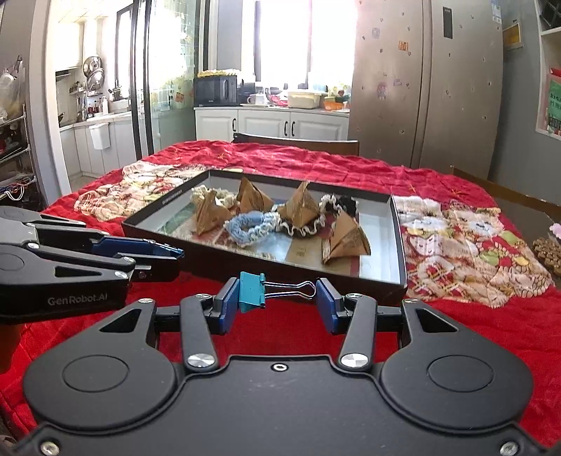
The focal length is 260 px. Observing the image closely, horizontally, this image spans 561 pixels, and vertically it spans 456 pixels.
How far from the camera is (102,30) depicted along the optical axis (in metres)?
2.39

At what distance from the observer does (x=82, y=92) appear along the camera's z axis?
2670 millimetres

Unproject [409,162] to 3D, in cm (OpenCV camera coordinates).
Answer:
(74.2, -32.8, 133.0)

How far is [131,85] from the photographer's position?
151.8 cm

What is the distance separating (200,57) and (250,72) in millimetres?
524

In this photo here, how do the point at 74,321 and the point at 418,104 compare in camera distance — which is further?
the point at 418,104

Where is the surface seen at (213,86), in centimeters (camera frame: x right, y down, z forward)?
(-54.6, -112.8, 194.8)

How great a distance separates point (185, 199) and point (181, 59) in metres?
2.21

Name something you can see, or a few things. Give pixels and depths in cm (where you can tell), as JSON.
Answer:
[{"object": "light blue scrunchie", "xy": [247, 226]}, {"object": "tray", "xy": [291, 270], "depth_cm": 21.9}, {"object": "teal binder clip", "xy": [251, 290], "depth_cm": 13.4}]

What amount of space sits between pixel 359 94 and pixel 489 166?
34.94 inches

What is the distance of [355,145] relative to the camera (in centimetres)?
81.3

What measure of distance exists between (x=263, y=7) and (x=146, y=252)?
266.6 cm

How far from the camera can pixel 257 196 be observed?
0.35 meters

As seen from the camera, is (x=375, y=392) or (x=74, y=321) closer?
(x=375, y=392)

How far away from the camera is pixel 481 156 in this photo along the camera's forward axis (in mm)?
1134

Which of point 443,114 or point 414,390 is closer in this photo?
point 414,390

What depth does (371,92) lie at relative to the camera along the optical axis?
1249mm

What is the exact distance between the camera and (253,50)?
2.10 metres
